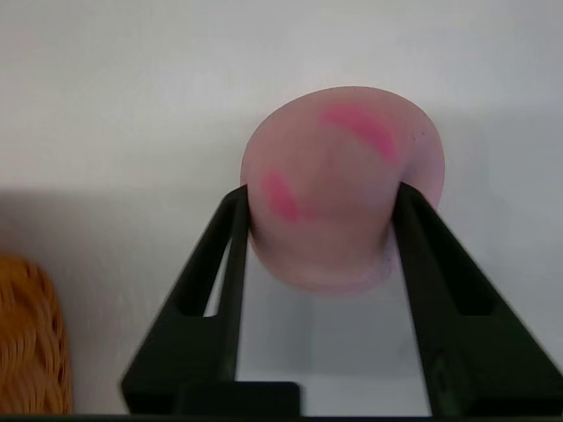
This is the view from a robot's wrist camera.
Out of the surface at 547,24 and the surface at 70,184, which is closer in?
surface at 547,24
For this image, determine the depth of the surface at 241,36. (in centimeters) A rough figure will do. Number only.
15
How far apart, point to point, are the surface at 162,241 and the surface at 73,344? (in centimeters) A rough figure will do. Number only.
7
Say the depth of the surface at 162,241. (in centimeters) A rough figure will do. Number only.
17
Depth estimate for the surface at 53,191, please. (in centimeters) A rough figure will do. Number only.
17
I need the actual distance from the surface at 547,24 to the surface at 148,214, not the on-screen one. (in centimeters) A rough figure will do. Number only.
18
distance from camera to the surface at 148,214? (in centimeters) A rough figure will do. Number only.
17
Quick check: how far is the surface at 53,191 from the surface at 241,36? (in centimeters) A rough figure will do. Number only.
11
